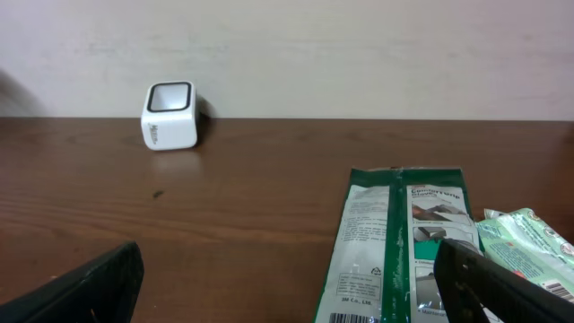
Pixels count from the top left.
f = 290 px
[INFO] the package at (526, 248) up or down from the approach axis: down
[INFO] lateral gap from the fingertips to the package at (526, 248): 235 mm to the right
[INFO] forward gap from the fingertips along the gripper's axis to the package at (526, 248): 150 mm
